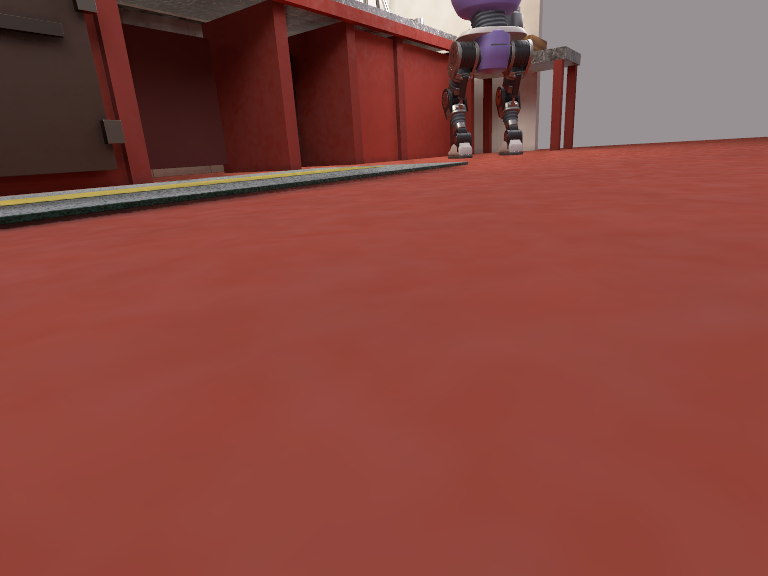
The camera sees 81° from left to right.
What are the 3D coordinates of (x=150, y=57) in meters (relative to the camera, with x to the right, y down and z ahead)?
(-1.130, -1.116, 2.182)

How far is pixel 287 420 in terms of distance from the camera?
110 millimetres

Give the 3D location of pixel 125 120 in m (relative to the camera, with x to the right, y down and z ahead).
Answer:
(-0.975, -0.632, 1.699)

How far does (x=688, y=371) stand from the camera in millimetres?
122

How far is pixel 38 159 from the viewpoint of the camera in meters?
1.468

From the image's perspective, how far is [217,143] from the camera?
2527 mm

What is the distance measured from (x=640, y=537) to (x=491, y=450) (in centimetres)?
3.0

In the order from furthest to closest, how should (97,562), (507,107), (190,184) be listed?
(507,107), (190,184), (97,562)

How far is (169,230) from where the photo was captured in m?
0.448

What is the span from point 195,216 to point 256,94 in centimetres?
210.6

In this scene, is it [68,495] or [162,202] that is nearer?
[68,495]

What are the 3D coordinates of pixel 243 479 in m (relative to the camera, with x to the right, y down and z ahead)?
(-0.028, 0.039, 0.091)

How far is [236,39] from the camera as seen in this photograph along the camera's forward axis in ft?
7.761

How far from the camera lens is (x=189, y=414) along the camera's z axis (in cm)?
11.6

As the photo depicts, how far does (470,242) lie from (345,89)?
8.820 ft

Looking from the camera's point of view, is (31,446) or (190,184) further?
(190,184)

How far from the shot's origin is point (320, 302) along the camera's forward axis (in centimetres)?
19.8

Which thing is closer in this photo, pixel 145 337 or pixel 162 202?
pixel 145 337

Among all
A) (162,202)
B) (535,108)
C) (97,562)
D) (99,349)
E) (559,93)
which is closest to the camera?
(97,562)

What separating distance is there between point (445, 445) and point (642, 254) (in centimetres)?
20.2

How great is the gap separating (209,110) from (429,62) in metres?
1.764

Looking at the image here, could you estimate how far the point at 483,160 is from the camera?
6.731 feet

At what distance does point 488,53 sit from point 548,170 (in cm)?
177.5
